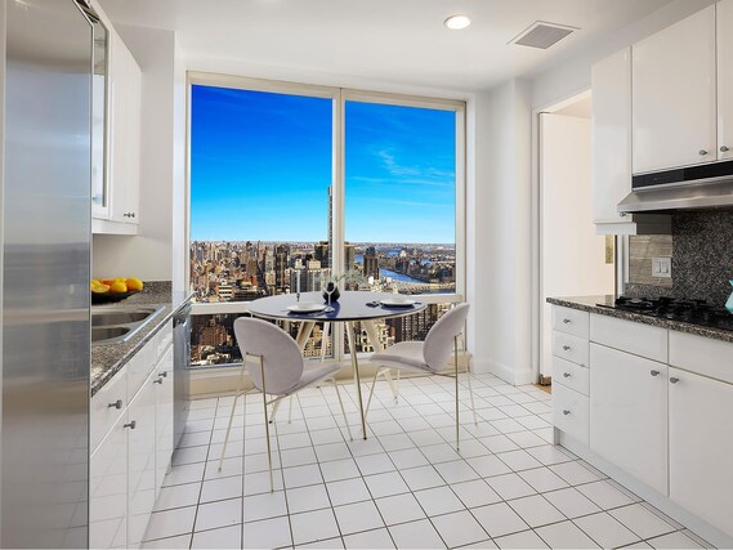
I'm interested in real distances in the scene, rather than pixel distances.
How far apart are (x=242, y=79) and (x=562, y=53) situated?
99.8 inches

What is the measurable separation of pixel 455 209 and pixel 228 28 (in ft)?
8.08

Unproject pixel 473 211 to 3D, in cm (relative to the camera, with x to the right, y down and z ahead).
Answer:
(101, -60, 412)

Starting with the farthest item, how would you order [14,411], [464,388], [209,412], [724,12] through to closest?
[464,388] > [209,412] > [724,12] > [14,411]

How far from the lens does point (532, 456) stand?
2.49 metres

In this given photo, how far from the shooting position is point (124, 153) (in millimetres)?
2646

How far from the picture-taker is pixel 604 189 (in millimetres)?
2540

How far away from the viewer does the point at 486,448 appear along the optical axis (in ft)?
8.50

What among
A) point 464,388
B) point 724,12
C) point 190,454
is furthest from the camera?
point 464,388

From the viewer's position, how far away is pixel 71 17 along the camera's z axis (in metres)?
0.86

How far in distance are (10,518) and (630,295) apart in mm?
3070

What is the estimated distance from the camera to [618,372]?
211cm

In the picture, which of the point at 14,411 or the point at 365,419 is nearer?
the point at 14,411

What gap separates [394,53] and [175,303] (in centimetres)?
235

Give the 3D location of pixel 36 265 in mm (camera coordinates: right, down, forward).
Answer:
(-546, -15, 731)

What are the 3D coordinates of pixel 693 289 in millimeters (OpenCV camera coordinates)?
(1779, 77, 2362)

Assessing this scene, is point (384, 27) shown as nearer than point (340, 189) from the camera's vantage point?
Yes

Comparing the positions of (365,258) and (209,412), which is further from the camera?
(365,258)

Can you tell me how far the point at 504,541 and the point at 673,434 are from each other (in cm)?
85

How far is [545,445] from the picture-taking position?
264cm

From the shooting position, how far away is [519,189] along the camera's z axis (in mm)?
3783

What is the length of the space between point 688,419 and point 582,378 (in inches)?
23.5

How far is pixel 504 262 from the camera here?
396 cm
